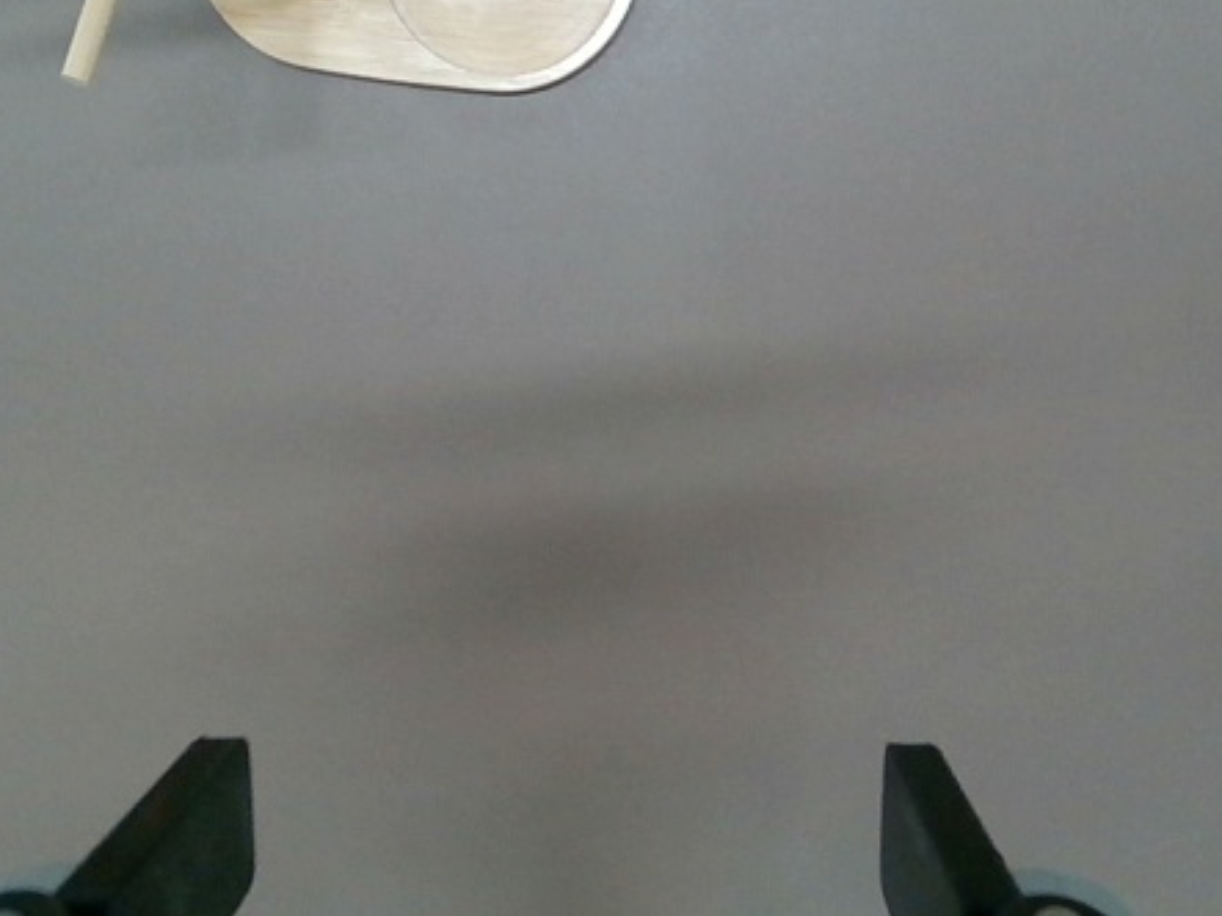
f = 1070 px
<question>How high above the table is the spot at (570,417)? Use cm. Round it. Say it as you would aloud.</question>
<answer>Zero centimetres.</answer>
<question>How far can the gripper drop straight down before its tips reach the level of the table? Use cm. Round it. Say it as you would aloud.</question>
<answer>Forty-one centimetres.</answer>
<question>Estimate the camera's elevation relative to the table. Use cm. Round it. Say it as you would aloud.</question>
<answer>Fifty-six centimetres.</answer>
